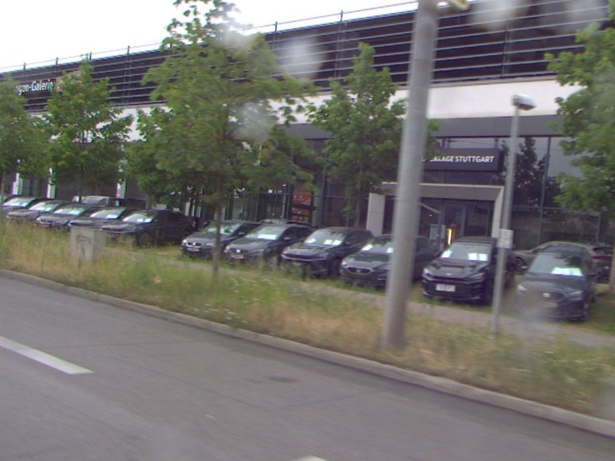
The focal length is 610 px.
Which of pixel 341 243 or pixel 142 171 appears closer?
pixel 341 243

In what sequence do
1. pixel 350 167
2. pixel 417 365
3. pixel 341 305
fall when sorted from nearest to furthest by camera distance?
1. pixel 417 365
2. pixel 341 305
3. pixel 350 167

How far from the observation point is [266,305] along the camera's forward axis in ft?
36.0

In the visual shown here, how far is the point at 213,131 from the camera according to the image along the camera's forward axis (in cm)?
1430

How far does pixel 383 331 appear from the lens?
8986 millimetres

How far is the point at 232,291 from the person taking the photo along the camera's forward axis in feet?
40.2

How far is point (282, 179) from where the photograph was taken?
42.9 feet

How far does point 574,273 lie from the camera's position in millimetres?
14154

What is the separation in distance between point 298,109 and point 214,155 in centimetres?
233

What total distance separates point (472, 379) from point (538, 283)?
7427mm

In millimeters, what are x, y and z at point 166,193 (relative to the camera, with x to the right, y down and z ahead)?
(-6093, -1533, 28874)

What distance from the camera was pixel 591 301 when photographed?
609 inches

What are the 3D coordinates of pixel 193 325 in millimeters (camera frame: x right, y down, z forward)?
(-1853, 1547, 10668)

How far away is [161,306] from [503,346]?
20.2 feet

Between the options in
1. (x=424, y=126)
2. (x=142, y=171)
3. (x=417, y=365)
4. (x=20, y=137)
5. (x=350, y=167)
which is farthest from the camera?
(x=142, y=171)

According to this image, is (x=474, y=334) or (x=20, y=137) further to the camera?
(x=20, y=137)

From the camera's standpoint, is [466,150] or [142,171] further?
[466,150]

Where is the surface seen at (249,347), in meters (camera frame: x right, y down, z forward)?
(-0.83, 1.67, 9.25)

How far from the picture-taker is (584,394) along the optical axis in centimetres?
659

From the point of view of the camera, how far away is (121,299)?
12306 mm

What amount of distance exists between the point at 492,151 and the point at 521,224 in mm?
16685

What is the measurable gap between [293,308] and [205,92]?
5764 mm

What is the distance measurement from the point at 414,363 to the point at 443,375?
579mm
